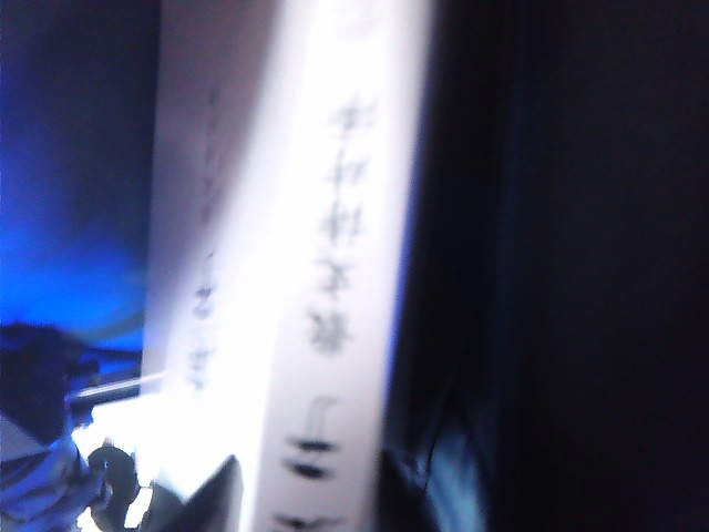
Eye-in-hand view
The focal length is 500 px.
Q1. What is the depth value of the point at (594, 274)? Use a full sentence.
A1. In this image, the depth of the point at (594, 274) is roughly 110 mm.

Q2. Is the backpack at (576, 278) nearer than 200 mm to the camera or not?
A2. yes

Q3. Depth to the point at (7, 497), please. Use a full sentence.
A3. In this image, the depth of the point at (7, 497) is roughly 248 mm.

Q4. Find out if the point at (532, 286) is farther than 200 mm from the camera
A4. no

Q5. Looking at this photo, what's the depth of the point at (2, 426)? Use a full sentence.
A5. The z-distance from the camera to the point at (2, 426) is 203 mm.

Q6. What is the depth value of the point at (20, 315)? Use a full sentence.
A6. The point at (20, 315) lies at roughly 227 mm from the camera.

